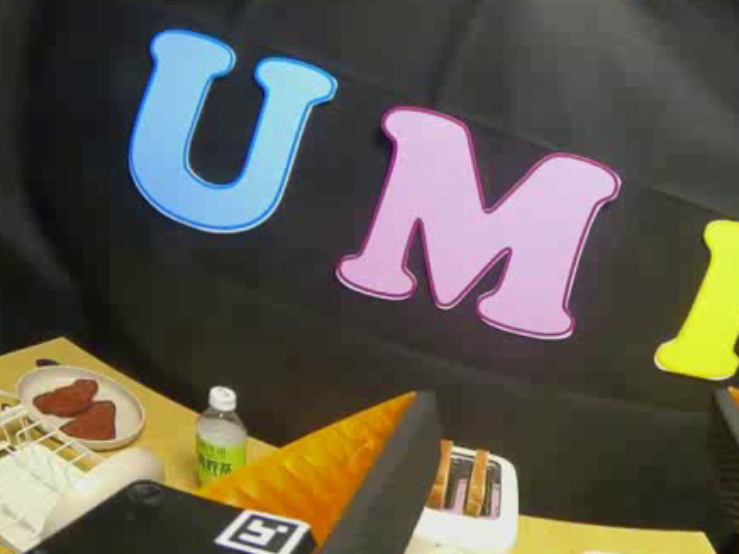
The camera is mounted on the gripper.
Is it the white toaster at (458, 529) or pixel (585, 537) that's closer to the camera?
Answer: The white toaster at (458, 529).
How far does the camera sit from pixel (650, 11), in m? Round it.
Answer: 0.65m.
Q: distance between pixel (273, 236) and the white toaster at (458, 529), in m? Round it.
Answer: 0.52m.
Please tell me the depth of pixel (387, 88) as seen from the camera. Answer in m. Round it.
Answer: 0.75m.
Guess how far pixel (273, 236) is from the lens. Answer in m. Round it.
Answer: 0.82m.
What depth would a depth sensor at the camera report for pixel (538, 90), in m? Round it.
Answer: 0.71m.
